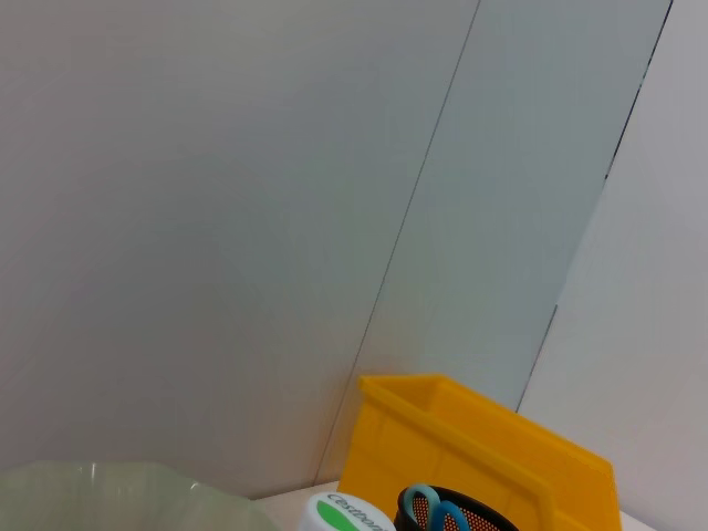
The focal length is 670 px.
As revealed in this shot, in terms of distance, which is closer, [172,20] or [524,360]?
[172,20]

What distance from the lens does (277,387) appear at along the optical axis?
553 millimetres

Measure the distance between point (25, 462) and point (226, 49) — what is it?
276 mm

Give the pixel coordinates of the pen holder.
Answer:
(465, 520)

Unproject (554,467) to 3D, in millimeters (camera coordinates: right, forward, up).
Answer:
(186, 608, -178)

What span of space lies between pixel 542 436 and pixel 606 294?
1.122 feet

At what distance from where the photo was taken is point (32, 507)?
1.277 feet

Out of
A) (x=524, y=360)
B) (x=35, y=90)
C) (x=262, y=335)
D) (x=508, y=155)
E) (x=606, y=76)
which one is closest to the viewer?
(x=35, y=90)

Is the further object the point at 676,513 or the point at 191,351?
the point at 676,513

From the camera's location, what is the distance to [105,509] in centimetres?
41.7

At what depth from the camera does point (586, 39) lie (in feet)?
2.45

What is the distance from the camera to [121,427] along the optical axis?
44.9 cm

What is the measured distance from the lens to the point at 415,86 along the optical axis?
22.00 inches

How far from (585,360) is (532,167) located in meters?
0.30

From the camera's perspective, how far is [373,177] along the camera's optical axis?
21.94 inches

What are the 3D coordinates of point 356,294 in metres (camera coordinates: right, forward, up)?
(0.009, 0.592, -0.023)

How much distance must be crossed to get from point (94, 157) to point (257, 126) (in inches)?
4.53

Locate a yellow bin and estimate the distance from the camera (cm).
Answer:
(476, 444), 51.9 cm

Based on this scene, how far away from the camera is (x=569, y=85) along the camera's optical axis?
0.75 metres
